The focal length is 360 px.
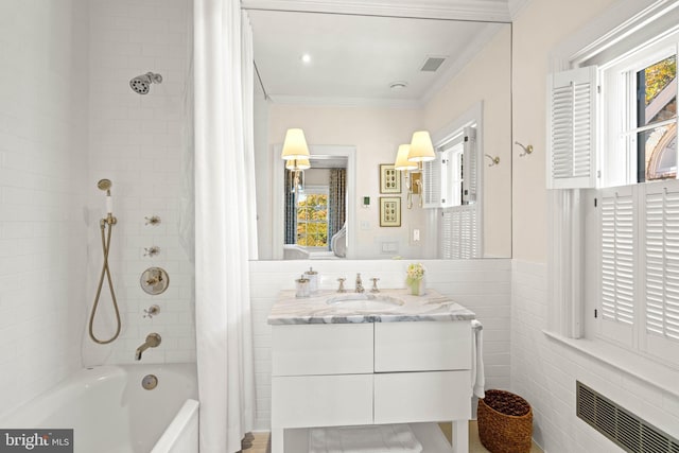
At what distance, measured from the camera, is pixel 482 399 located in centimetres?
211

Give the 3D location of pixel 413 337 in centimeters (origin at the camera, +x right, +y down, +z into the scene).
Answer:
(36, 54, 178)

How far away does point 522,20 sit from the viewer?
2.23m

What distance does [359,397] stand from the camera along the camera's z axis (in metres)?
1.75

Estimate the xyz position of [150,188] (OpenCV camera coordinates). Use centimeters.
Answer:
(-119, -24, 229)

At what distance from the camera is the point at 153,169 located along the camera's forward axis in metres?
2.29

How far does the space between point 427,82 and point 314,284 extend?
1513 millimetres

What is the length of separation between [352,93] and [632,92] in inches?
57.3

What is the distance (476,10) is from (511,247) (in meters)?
1.54

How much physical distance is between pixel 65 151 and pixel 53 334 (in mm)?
1000

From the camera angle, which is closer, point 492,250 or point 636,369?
point 636,369

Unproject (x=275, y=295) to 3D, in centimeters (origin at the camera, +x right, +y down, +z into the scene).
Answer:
(-40, 43, 228)

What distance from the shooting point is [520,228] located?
225cm

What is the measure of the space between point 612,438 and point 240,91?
2.52 m

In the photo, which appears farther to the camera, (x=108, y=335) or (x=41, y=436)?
(x=108, y=335)

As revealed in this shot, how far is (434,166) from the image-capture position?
241cm

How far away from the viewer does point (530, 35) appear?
2.14 m

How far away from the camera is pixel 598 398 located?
5.33 ft

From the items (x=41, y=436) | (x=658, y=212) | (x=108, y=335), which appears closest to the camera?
(x=658, y=212)

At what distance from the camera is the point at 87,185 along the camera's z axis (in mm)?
2230

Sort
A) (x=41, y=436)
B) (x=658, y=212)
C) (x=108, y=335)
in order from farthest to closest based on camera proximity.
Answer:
1. (x=108, y=335)
2. (x=41, y=436)
3. (x=658, y=212)

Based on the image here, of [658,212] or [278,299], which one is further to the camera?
[278,299]

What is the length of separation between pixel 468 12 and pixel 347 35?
0.79m
